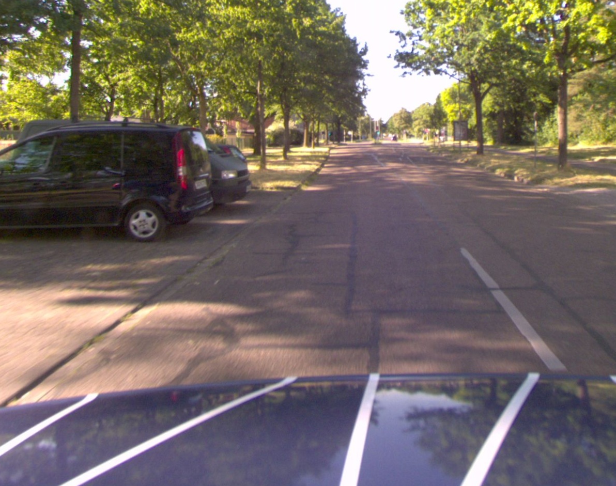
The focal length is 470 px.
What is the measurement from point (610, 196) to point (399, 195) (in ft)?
21.0

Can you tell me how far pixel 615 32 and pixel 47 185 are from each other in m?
15.2

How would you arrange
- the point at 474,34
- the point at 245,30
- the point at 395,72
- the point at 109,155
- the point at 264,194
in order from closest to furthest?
1. the point at 109,155
2. the point at 264,194
3. the point at 245,30
4. the point at 474,34
5. the point at 395,72

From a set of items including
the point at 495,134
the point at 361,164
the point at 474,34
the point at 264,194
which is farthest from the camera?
the point at 495,134

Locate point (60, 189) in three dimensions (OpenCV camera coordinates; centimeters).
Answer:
(-358, -86, 757)

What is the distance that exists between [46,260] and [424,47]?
24.3 m

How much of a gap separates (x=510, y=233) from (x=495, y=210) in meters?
2.71

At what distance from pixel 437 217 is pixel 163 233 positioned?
17.9 feet

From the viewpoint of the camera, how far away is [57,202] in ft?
24.9

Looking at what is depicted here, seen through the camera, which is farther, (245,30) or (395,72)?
(395,72)

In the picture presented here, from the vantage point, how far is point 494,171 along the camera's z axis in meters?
21.8

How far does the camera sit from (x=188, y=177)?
7764 mm

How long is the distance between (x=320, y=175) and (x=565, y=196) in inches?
406

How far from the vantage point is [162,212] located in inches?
296

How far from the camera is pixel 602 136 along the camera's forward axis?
36698 mm

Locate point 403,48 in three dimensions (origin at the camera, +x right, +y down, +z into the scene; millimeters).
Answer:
(6848, -13641, 30958)

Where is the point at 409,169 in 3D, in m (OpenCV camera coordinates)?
(5.28, -3.67, 23.45)

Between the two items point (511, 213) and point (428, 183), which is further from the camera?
point (428, 183)

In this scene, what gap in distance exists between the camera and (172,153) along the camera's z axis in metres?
7.46

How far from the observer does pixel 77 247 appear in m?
8.13

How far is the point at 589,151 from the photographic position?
32866 mm

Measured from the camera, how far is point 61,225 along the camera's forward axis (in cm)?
768

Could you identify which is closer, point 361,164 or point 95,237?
point 95,237
